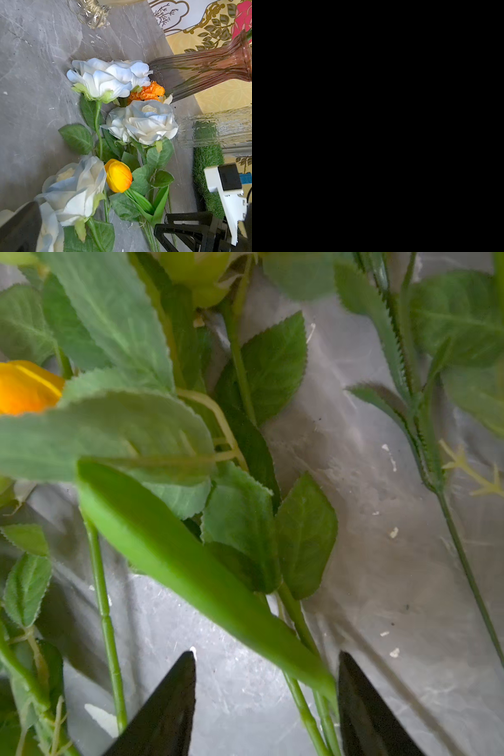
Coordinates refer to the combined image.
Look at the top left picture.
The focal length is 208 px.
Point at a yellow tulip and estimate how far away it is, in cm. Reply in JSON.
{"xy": [118, 176], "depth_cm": 27.0}
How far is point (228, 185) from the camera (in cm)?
28.5
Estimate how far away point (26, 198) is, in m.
0.213
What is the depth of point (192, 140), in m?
0.538
